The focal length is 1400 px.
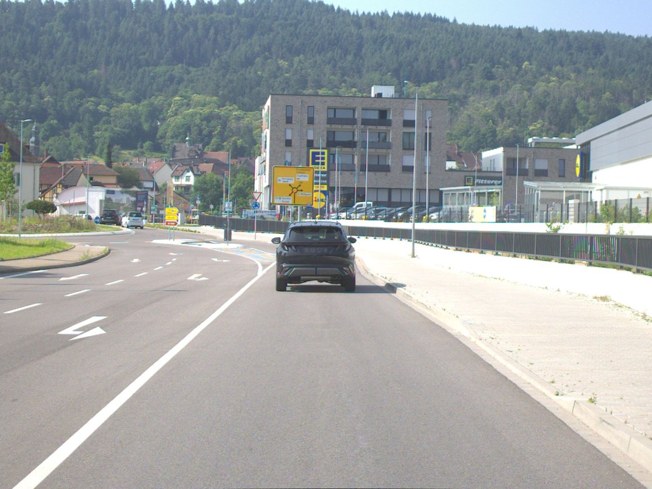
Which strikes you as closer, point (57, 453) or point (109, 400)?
point (57, 453)

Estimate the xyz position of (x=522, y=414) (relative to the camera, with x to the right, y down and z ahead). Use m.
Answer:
(1.64, 1.41, 11.69)

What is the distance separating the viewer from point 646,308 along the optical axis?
79.4 ft

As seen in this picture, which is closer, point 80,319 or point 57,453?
point 57,453

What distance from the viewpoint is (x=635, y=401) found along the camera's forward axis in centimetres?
1226

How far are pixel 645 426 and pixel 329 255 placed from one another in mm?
21205

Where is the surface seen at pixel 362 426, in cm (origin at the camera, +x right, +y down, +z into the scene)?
(28, 140, 1080)

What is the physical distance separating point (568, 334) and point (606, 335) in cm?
53

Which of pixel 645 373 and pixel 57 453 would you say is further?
pixel 645 373

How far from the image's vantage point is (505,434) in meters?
10.6

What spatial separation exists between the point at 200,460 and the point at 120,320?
552 inches

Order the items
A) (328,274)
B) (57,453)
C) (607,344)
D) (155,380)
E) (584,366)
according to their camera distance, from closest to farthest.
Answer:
(57,453) < (155,380) < (584,366) < (607,344) < (328,274)

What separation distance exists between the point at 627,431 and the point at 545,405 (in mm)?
2364

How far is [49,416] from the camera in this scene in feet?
36.9

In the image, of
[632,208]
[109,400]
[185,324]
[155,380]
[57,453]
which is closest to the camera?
[57,453]

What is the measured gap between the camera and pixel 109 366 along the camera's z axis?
15.4m

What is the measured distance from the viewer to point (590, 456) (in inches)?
377

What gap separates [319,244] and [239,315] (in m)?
7.17

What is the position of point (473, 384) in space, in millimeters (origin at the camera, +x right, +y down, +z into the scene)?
(1476, 1386, 13973)

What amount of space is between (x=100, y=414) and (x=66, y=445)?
1.69 m

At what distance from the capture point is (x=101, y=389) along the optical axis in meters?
13.1

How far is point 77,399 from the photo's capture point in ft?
40.3

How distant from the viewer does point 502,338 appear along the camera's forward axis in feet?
63.5
